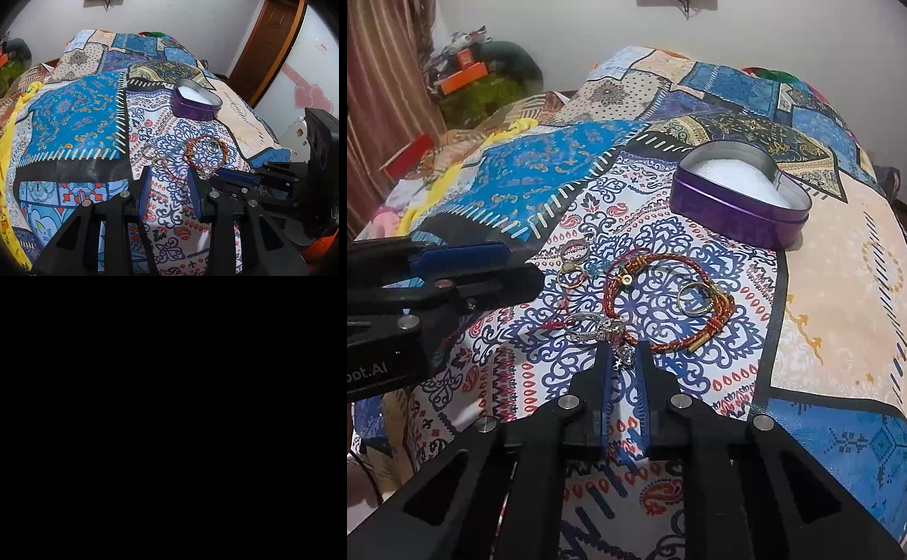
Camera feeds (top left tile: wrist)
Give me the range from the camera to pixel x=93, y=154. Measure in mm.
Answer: Approximately 137 mm
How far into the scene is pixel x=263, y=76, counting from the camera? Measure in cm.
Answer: Approximately 135.2 cm
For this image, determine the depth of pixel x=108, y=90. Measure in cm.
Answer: Approximately 23.9 cm
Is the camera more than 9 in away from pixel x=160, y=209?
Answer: No
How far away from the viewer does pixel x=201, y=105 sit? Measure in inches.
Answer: Approximately 7.9 in
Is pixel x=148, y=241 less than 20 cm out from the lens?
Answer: Yes
